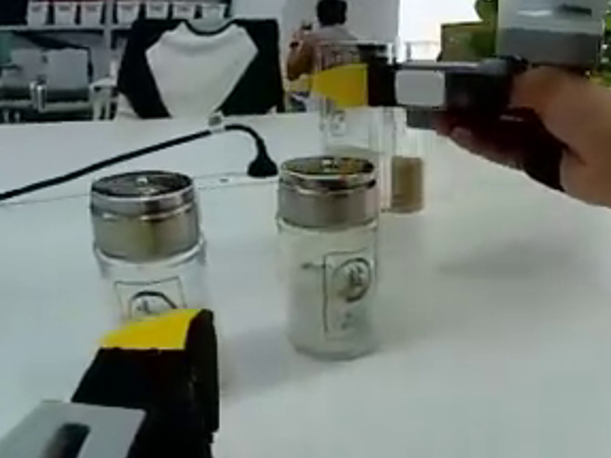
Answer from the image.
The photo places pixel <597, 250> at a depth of 0.29 m.
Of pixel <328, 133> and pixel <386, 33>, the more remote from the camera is pixel <386, 33>.
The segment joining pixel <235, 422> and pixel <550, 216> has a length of 0.34 m.
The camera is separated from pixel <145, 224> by 0.15 m.
